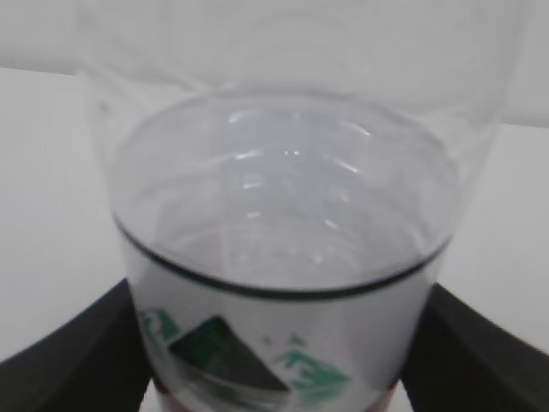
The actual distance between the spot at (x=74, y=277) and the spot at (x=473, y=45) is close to 13 inches.
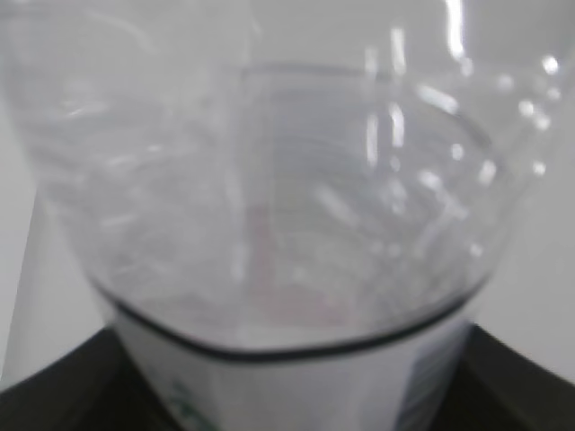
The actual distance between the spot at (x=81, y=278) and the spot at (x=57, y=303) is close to 1 inch.
